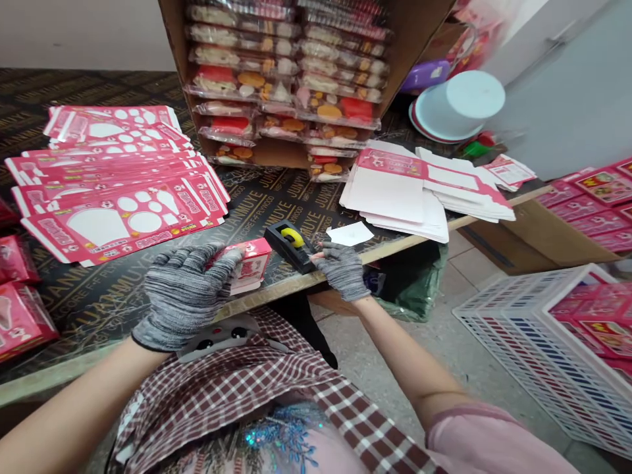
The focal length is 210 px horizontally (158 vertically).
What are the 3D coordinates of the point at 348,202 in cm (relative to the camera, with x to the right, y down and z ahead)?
(8.2, -12.5, 58.3)

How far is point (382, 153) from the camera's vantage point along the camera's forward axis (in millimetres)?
715

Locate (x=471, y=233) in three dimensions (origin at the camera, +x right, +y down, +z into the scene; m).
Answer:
(1.034, -0.030, 1.599)

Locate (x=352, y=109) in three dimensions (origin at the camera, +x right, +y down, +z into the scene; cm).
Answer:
(7.8, -37.6, 48.2)

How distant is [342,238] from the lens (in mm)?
538

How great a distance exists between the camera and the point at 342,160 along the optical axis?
2.225 ft

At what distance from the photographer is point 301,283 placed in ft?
1.409

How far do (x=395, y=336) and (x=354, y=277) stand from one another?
133 mm

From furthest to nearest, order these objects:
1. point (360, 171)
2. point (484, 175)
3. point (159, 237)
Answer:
point (484, 175) → point (360, 171) → point (159, 237)

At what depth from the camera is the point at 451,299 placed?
1406 mm

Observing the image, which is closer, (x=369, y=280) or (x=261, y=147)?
(x=261, y=147)

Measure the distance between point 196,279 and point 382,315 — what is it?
11.67 inches

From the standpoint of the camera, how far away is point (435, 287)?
2.293 feet

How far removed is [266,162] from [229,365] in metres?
0.626

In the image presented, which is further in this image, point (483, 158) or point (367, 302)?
point (483, 158)

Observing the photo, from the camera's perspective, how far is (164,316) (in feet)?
0.589

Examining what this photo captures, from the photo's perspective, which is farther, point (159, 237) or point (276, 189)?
point (276, 189)

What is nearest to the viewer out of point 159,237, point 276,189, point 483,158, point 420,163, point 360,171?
point 159,237

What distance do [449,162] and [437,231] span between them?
0.400 metres

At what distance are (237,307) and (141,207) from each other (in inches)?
12.88

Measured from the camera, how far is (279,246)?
1.449 feet

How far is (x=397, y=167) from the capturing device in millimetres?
691

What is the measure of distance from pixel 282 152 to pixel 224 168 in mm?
189
